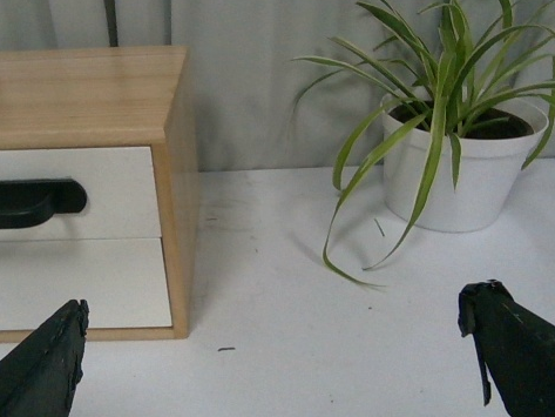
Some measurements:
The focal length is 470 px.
Query: Is the handle at pixel <21, 203> leftward or rightward of the gripper? Return JSON.
Result: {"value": "left"}
Query: How far in the gripper's pointing direction does the handle at pixel <21, 203> lie beyond the fingertips, in inches? Return JSON.
Result: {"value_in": 8.3}
